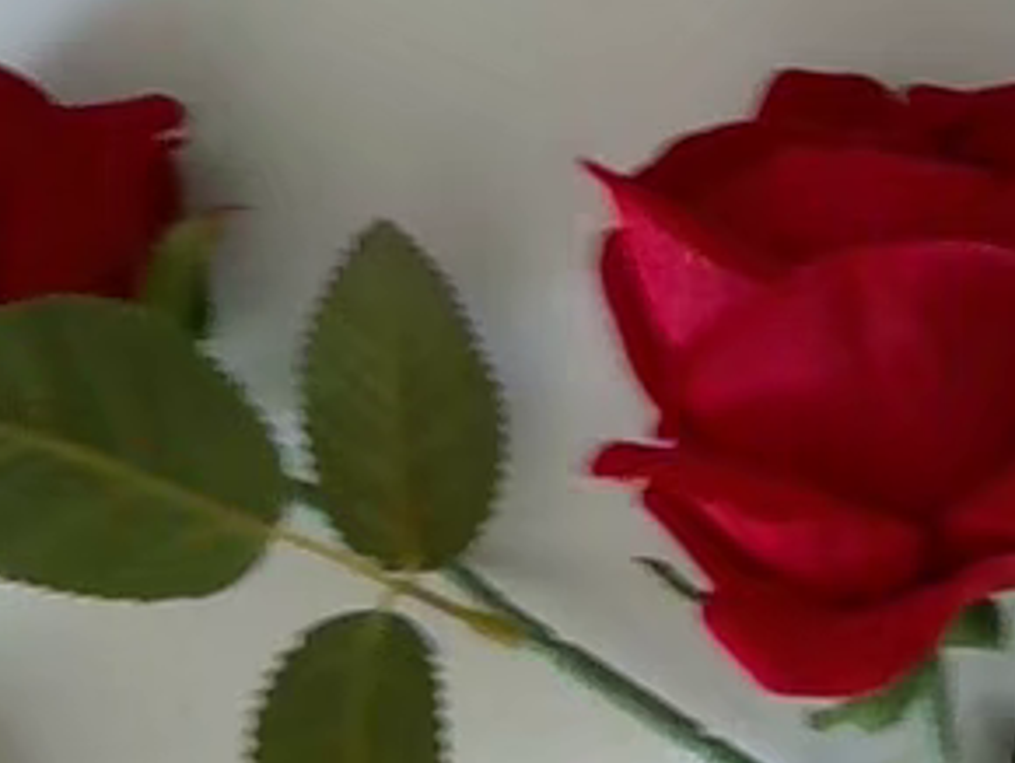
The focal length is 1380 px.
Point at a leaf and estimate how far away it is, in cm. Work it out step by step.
Pixel: (89, 446)
Opposite edges: (91, 299), (91, 593)
Size in the image = 593 - 299 = 294 px
Physical size ~ 4.3 cm
Depth = focal length * physical size / size in the image = 1380 * 4.3 / 294 = 20.2 cm
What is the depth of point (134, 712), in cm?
27.3
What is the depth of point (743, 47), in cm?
21.0
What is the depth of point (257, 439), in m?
0.212
